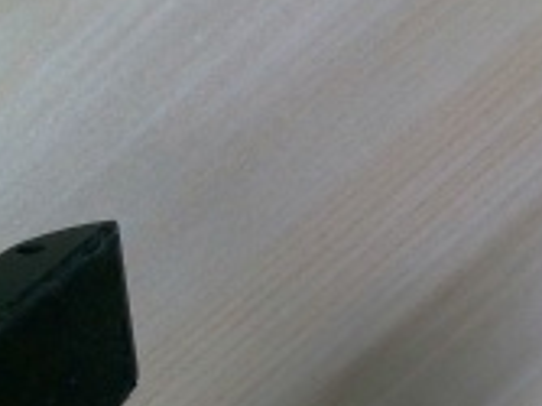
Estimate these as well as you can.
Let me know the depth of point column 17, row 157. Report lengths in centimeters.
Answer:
about 15.9 cm
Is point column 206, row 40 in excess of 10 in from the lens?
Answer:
no
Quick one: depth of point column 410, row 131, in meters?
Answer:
about 0.152 m
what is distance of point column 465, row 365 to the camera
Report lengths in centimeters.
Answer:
about 14.2 cm
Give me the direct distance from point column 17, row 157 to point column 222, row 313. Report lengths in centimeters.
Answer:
about 5.3 cm
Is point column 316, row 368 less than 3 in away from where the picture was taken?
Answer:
no
